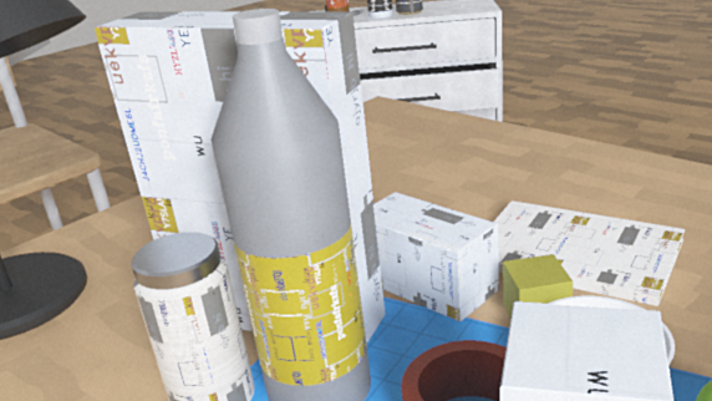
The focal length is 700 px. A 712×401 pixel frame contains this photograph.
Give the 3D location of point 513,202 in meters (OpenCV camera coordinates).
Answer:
(0.190, 0.002, 0.836)

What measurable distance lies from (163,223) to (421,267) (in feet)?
0.794

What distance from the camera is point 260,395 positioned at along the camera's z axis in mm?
595

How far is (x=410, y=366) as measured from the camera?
53.2cm

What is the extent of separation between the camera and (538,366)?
1.043 ft

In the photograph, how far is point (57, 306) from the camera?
2.417ft

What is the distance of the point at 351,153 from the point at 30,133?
1470mm

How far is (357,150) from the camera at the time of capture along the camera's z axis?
23.00 inches

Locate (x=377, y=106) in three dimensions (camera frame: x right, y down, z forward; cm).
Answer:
(3.9, -16.6, 124.6)

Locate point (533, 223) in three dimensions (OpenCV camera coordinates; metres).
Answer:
(0.201, 0.026, 0.784)

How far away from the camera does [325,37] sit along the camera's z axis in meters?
0.514

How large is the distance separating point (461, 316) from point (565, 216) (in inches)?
8.62

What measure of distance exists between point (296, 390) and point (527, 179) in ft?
1.621

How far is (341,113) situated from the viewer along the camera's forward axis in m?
0.550

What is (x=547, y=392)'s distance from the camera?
0.995 ft

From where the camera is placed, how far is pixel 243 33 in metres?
0.453
